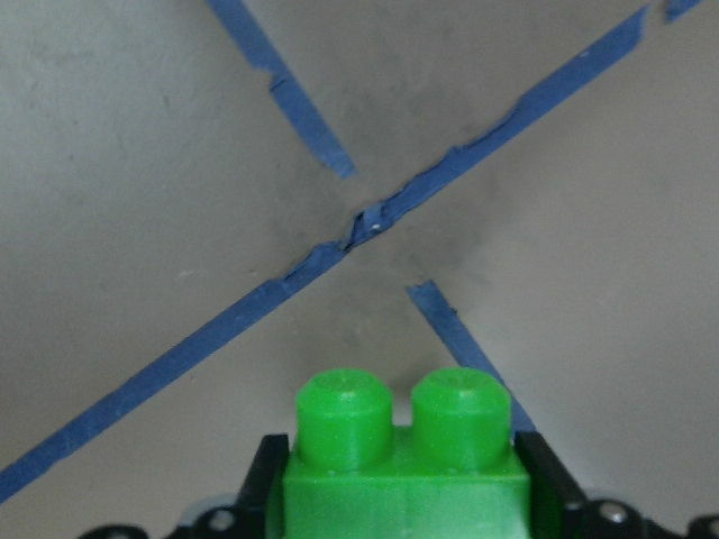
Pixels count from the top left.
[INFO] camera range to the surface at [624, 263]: 18.8 centimeters
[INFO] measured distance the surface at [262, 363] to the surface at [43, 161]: 10.4 centimeters
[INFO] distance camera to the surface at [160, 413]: 19.2 centimeters
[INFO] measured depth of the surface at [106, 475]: 19.6 centimeters
